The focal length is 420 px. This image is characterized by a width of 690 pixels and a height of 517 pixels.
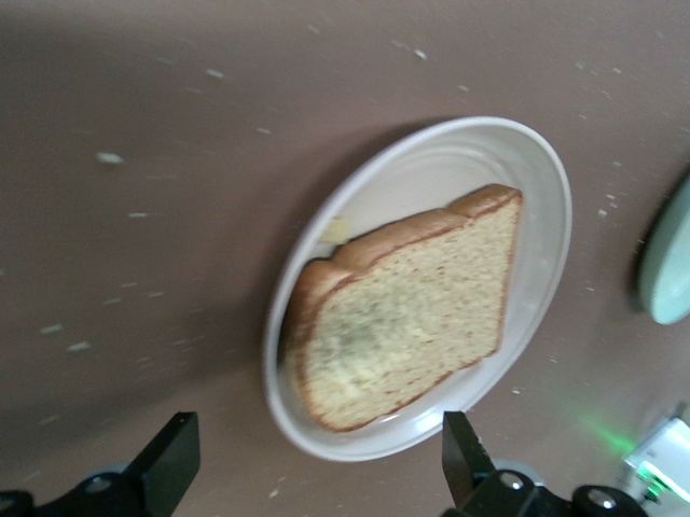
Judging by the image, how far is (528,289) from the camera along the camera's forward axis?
10.99 inches

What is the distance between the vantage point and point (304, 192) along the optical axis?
17.9 centimetres

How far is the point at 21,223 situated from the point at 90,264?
24 mm

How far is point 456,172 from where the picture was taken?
0.694 ft

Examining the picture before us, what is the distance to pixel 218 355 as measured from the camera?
0.193m

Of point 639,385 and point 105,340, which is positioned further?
point 639,385

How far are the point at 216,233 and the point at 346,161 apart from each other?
0.209 feet

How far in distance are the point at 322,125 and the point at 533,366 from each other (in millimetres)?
309

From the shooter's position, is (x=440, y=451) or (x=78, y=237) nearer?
(x=78, y=237)

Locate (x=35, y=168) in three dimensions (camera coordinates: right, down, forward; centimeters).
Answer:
(-9.6, -2.9, 12.7)

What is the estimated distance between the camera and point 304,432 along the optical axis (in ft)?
0.717

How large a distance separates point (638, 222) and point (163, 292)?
0.384 meters

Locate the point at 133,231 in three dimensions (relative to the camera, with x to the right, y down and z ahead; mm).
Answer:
(-78, -12, 150)

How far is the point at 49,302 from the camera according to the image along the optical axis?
0.145m

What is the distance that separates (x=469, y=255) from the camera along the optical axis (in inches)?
9.08

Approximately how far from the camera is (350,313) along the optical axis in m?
0.196

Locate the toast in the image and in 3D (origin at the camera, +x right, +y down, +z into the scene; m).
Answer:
(415, 306), at (0.035, 0.023, 0.222)

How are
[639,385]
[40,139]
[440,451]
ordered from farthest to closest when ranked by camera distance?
[639,385] > [440,451] > [40,139]
